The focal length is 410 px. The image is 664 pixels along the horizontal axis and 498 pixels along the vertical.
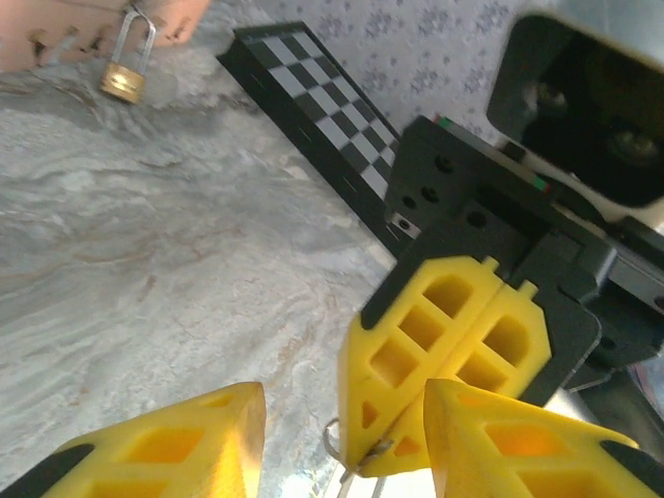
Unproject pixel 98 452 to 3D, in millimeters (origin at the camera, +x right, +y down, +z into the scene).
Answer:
(-37, 31, 62)

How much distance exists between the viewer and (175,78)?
0.412 m

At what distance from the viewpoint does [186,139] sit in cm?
38.0

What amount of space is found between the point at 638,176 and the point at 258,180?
370mm

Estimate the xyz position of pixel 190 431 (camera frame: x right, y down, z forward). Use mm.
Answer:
(-25, 31, 70)

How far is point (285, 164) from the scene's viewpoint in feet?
1.522

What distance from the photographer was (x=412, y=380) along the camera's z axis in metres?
0.104

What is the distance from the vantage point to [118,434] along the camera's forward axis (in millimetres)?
67

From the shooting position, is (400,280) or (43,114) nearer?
(400,280)

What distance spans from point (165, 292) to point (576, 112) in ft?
0.915

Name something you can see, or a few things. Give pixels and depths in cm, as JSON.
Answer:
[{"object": "checkerboard", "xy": [332, 114], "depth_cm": 51.2}, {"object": "marbled table", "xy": [156, 270], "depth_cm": 29.6}, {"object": "padlock", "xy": [122, 81], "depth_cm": 33.7}, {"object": "key", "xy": [382, 446], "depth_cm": 10.2}]

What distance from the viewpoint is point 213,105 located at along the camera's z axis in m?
0.431

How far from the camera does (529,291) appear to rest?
0.105 m

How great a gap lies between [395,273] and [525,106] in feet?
0.167

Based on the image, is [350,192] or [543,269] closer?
[543,269]

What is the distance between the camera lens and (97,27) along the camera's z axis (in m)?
0.322

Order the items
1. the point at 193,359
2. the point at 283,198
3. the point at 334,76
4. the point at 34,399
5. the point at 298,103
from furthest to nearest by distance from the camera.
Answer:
1. the point at 334,76
2. the point at 298,103
3. the point at 283,198
4. the point at 193,359
5. the point at 34,399

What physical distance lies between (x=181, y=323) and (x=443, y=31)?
58.5 centimetres
